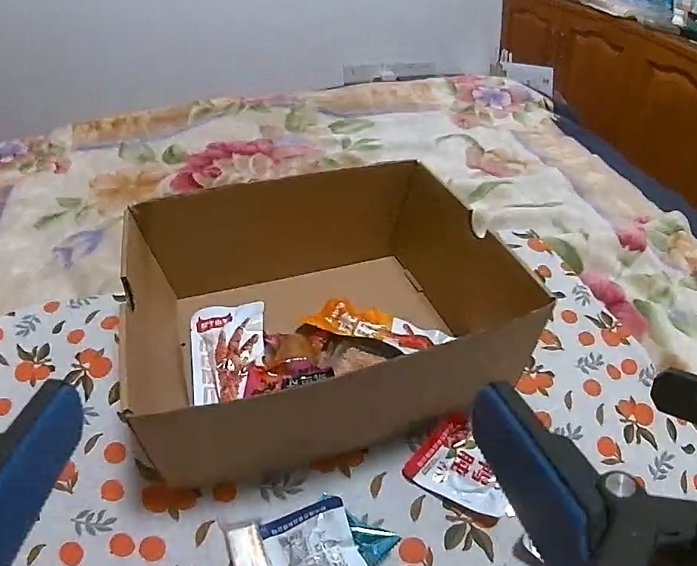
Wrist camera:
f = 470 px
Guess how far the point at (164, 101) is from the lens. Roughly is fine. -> 1.61 meters
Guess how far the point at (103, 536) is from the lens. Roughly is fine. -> 0.29 meters
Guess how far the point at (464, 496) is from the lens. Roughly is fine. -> 0.34 meters
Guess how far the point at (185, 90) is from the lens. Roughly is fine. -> 1.62 meters
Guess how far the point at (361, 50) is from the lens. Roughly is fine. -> 1.75 meters
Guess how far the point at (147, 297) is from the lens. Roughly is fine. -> 0.38 meters
